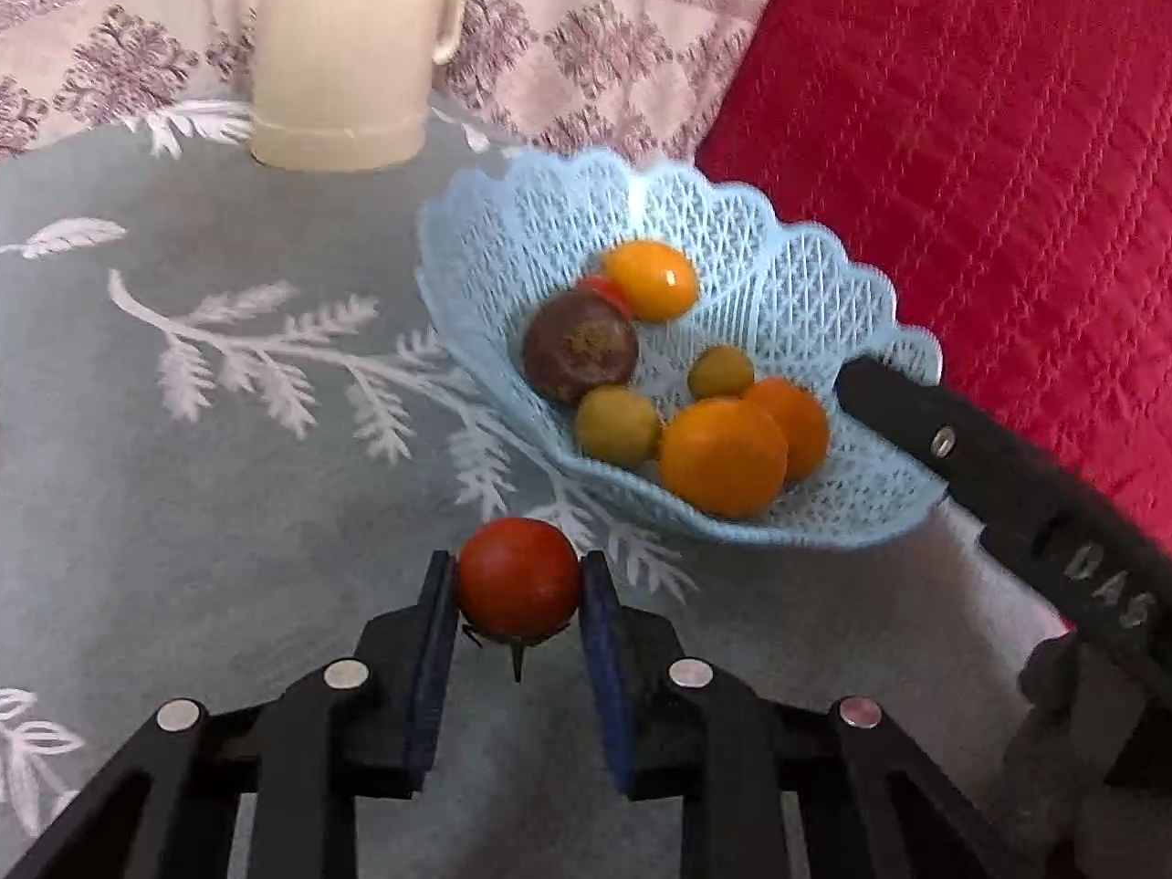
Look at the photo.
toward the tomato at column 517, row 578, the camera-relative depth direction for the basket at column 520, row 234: closer
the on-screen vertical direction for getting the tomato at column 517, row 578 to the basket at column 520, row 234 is up
